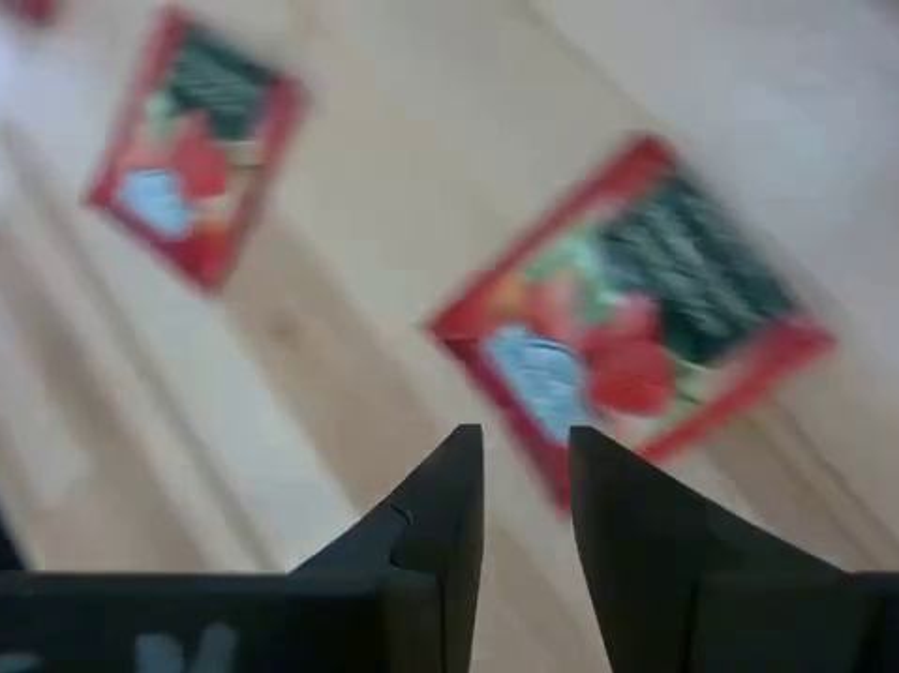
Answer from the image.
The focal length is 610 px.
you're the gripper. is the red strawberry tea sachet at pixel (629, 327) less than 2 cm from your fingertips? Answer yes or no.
No.
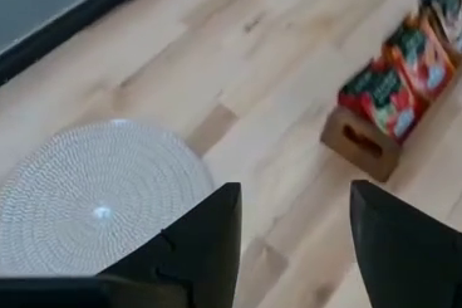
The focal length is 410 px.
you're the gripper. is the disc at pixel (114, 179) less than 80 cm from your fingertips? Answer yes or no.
Yes.
